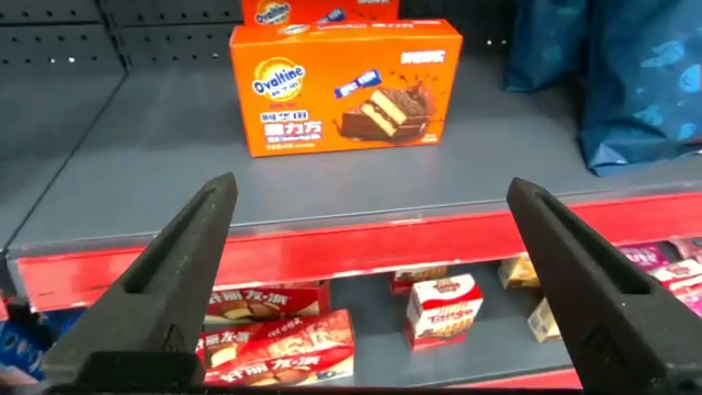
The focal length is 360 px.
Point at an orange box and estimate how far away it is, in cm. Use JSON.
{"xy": [344, 83], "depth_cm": 28.8}
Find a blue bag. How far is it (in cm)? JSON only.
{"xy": [642, 122], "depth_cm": 29.7}
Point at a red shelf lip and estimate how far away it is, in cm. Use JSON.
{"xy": [330, 252], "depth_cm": 27.4}
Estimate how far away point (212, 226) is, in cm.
10.1
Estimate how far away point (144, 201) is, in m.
0.286
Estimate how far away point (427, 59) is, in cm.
28.3
